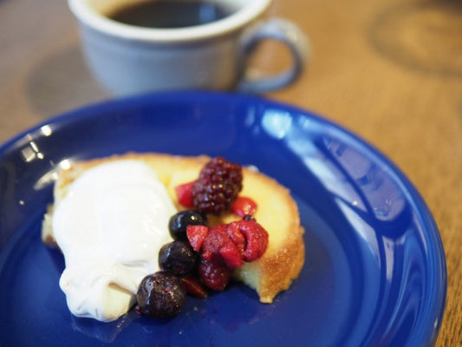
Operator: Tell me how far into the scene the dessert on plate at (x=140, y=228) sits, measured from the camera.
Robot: 292 mm
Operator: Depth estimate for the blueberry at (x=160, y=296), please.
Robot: 276 mm
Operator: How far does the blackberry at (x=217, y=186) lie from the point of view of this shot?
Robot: 300 mm
